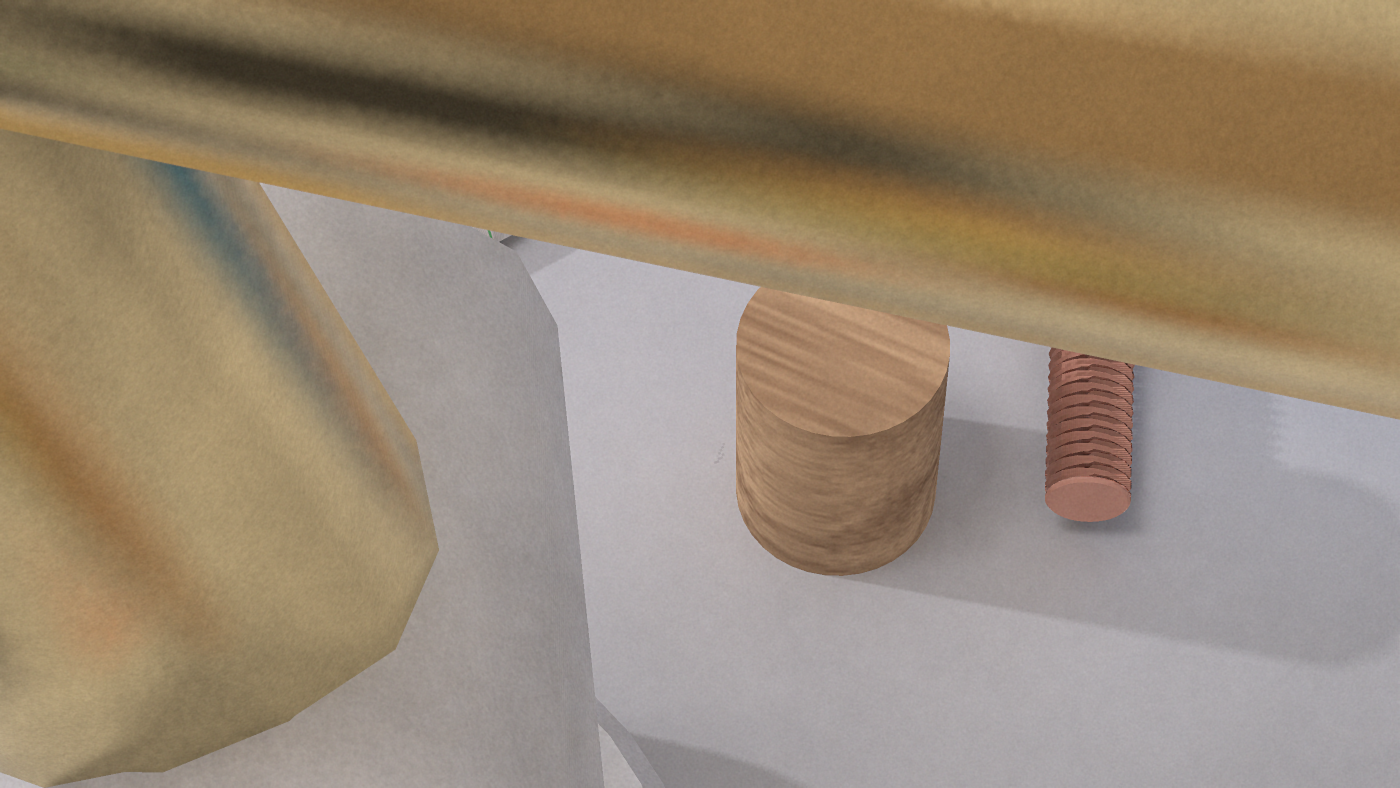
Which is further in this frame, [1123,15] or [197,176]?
[197,176]

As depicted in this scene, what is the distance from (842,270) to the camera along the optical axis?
0.321 m

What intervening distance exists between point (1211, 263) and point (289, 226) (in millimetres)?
177

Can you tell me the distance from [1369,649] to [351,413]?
26.7 centimetres

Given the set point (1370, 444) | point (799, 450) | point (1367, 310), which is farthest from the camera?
point (1370, 444)

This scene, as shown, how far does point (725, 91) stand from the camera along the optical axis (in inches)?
11.77

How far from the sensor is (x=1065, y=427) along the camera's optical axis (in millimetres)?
628

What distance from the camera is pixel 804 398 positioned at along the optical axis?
0.593 m

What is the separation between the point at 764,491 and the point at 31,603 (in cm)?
24.9

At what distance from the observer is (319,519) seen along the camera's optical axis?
0.410 meters

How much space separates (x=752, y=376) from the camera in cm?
59.5

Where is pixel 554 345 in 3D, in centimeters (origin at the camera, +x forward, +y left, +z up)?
(50.2, 2.1, 0.7)

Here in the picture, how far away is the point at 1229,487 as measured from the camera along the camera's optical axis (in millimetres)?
641

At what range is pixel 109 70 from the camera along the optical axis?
0.291m

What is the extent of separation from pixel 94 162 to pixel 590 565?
0.294 metres

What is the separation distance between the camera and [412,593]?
44.0 cm

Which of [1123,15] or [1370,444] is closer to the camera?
[1123,15]

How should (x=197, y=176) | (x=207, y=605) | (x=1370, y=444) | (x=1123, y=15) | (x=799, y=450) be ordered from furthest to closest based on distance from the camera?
(x=1370, y=444)
(x=799, y=450)
(x=207, y=605)
(x=197, y=176)
(x=1123, y=15)

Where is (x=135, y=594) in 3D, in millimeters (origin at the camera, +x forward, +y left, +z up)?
(390, 63, -23)

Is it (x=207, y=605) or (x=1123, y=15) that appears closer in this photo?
(x=1123, y=15)

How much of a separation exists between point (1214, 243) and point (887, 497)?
0.970 ft

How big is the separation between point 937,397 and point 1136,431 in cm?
6.5

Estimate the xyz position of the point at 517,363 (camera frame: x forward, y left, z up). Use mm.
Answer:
(479, 25, 4)
